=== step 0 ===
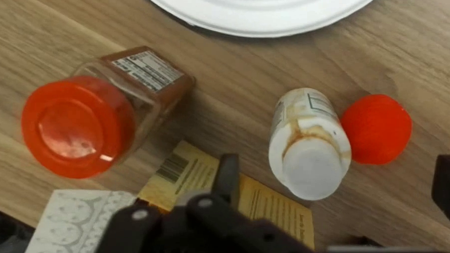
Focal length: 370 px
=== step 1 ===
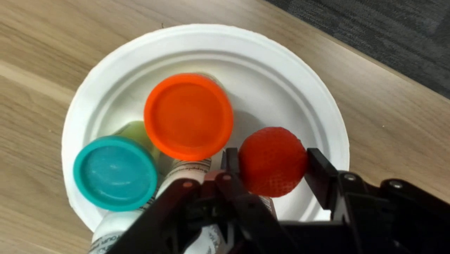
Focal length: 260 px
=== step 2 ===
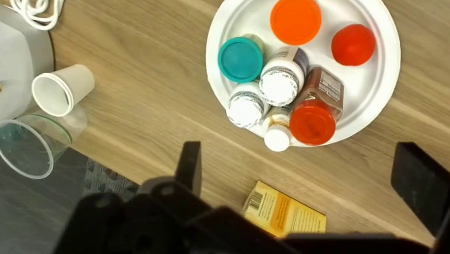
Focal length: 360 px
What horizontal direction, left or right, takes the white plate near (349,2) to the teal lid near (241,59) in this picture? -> Left
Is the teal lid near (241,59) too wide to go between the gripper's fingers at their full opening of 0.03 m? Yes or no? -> Yes
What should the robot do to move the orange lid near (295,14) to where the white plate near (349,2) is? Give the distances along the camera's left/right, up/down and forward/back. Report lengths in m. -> Right 0.061 m, then up 0.019 m, then forward 0.024 m
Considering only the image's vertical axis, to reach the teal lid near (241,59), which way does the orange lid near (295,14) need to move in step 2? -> Down
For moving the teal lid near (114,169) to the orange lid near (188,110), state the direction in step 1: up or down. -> Up
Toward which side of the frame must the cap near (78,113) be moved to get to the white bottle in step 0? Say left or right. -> Right
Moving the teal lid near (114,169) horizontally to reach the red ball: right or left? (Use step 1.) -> Right
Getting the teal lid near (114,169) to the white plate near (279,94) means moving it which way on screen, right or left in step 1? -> Right
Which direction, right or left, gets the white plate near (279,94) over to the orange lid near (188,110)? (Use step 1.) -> Left
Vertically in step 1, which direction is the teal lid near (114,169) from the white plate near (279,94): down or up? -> Down
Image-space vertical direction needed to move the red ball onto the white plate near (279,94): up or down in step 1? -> Up
